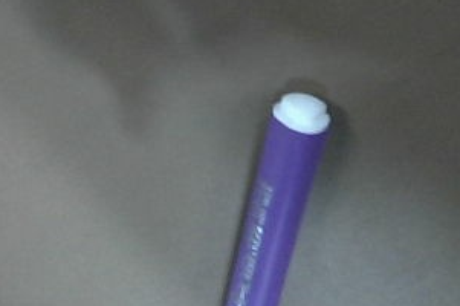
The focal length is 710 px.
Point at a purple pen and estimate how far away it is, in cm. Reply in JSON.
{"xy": [295, 139], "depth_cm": 18.9}
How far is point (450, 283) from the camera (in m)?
0.209
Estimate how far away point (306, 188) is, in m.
0.198
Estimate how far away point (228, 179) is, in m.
0.206
